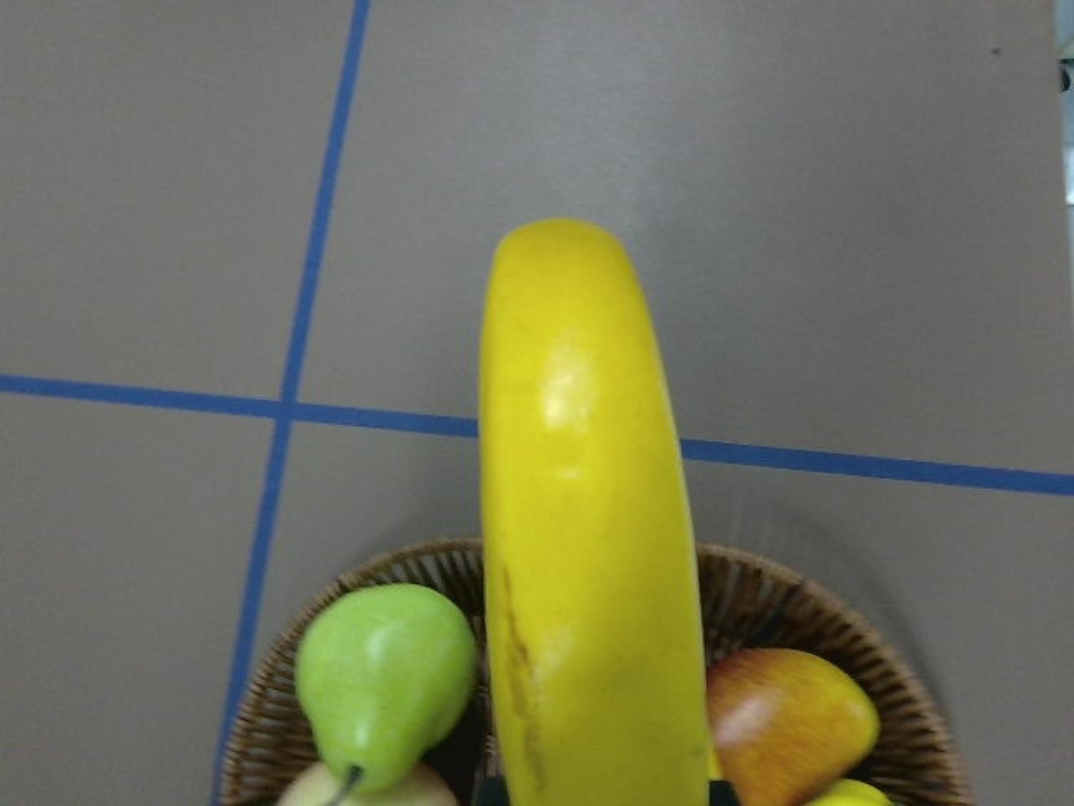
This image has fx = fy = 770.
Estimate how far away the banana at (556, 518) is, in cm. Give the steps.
Physical size ≈ 3.7 cm
Edges: (483, 526), (689, 506)
Size in the image = √((689 − 483)² + (526 − 506)²) = 207 px
Depth = focal length × physical size / size in the image = 770 × 3.7 / 207 = 13.8 cm
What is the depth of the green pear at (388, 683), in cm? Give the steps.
Physical size ≈ 7.5 cm
Edges: (320, 615), (443, 738)
Size in the image = √((443 − 320)² + (738 − 615)²) = 174 px
Depth = focal length × physical size / size in the image = 770 × 7.5 / 174 = 33.2 cm
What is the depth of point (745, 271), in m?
0.411
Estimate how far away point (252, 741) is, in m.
0.345
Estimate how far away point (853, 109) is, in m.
0.423
